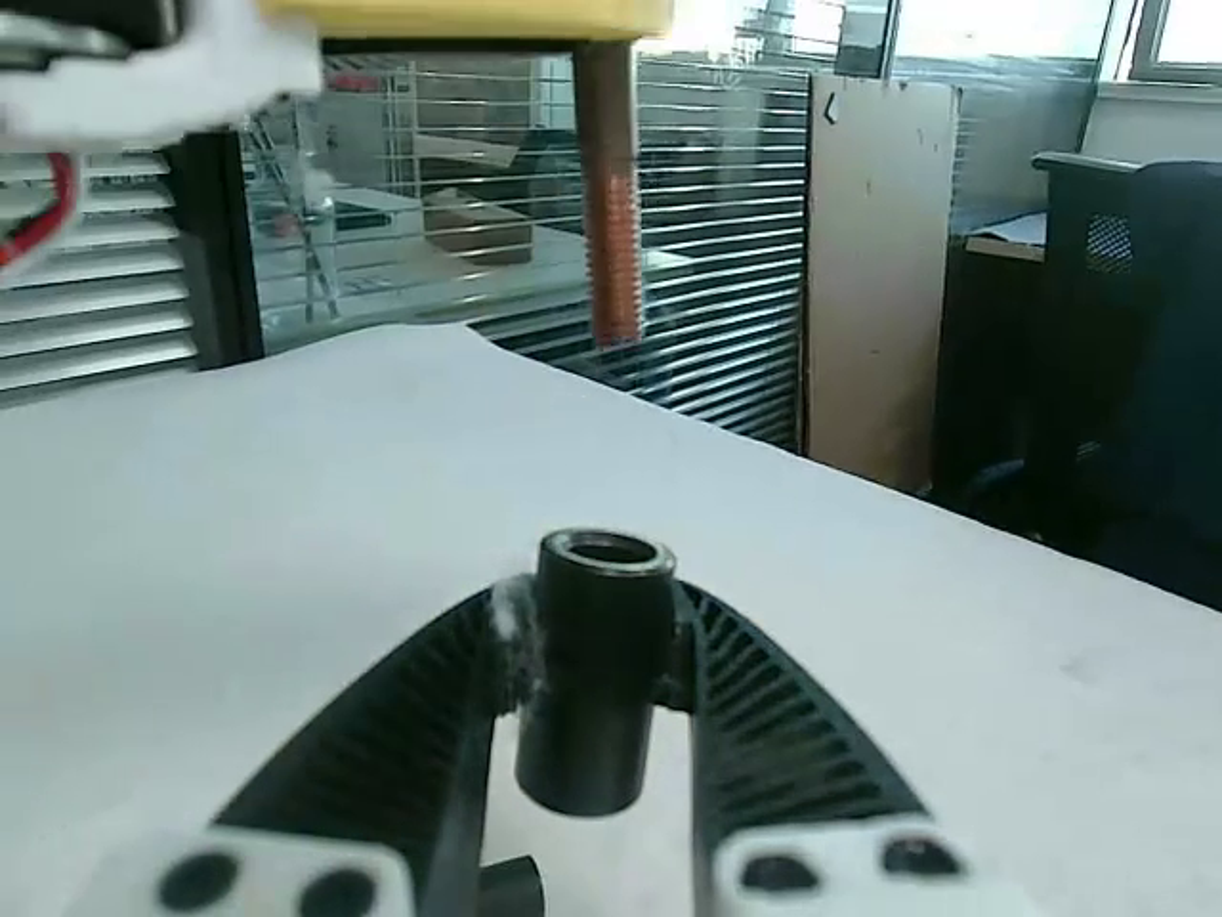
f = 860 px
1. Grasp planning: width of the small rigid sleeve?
21 millimetres.
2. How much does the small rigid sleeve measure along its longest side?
43 millimetres.
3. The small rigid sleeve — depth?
121 millimetres.
